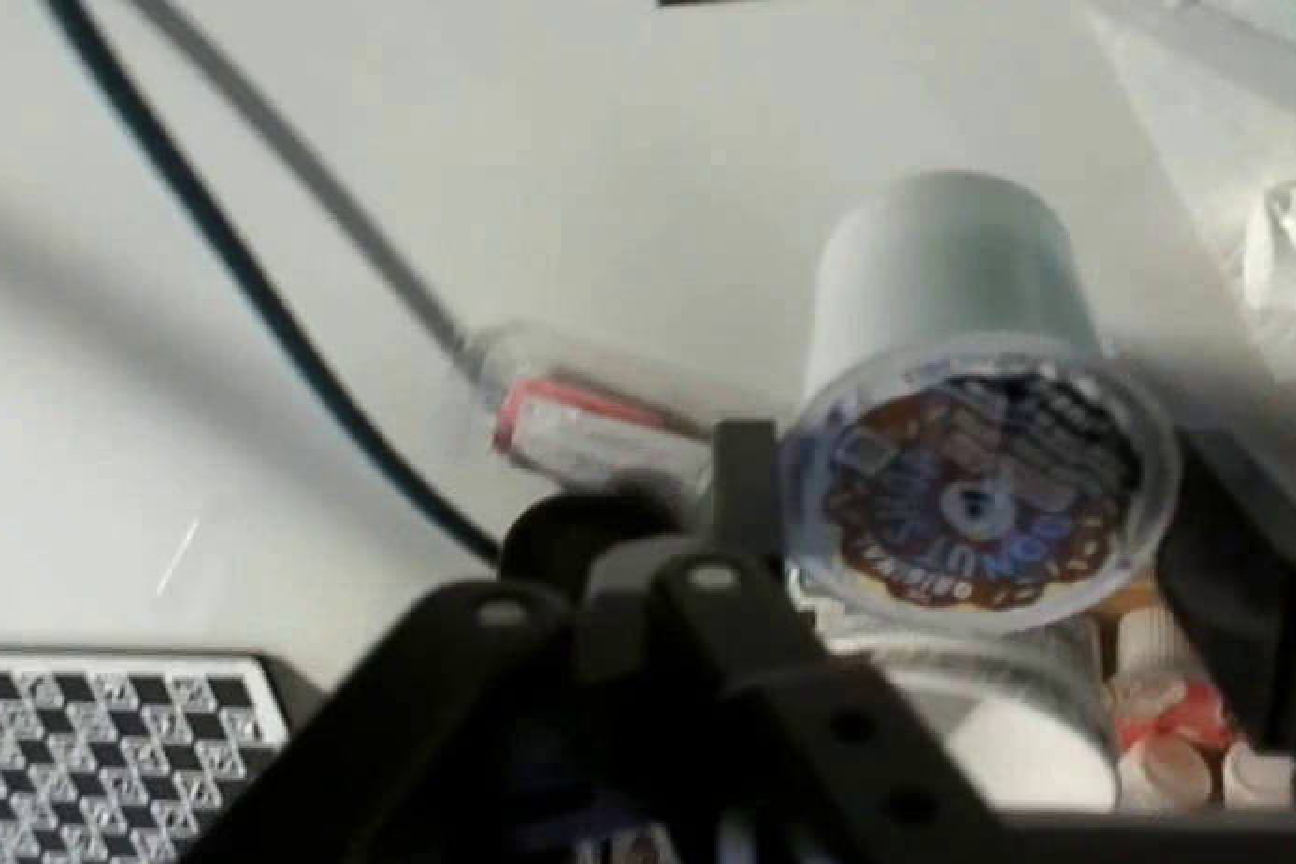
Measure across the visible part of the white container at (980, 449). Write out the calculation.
Physical span: about 6.0 cm
Edges: (952, 628), (1031, 194)
Apparent span = sqrt((1031 - 952)^2 + (628 - 194)^2) = 441 px
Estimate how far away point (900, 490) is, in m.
0.163
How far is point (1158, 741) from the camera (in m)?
0.445
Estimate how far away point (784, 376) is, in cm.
40.4
